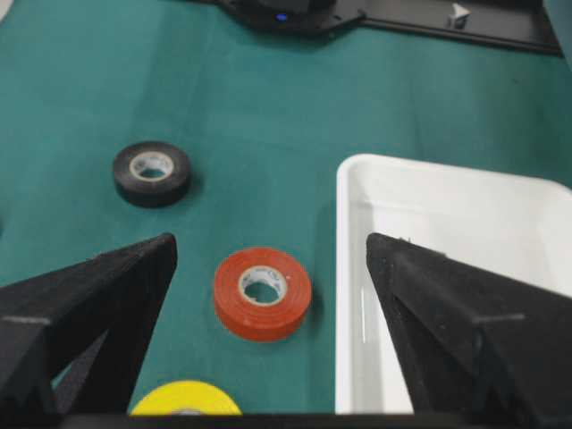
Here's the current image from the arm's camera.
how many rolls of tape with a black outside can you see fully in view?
there is one black roll of tape fully in view.

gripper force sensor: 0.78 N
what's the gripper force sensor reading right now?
0.78 N

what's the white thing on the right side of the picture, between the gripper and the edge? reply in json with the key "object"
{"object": "white tray"}

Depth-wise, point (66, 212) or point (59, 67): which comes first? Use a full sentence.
Measured from the camera, the closer of point (66, 212) and point (59, 67) is point (66, 212).

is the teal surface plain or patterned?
plain, no pattern

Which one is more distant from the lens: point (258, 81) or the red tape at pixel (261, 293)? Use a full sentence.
For point (258, 81) versus the red tape at pixel (261, 293), the deeper object is point (258, 81).

